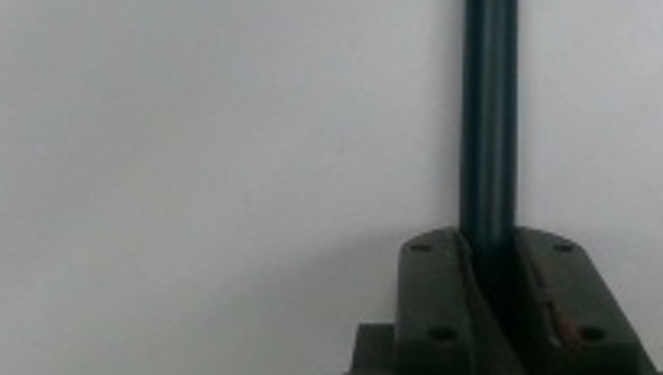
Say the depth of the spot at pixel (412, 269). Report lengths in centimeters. 8.4
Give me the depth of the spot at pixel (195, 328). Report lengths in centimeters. 10.8
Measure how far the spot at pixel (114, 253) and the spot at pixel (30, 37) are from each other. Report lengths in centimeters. 3.2
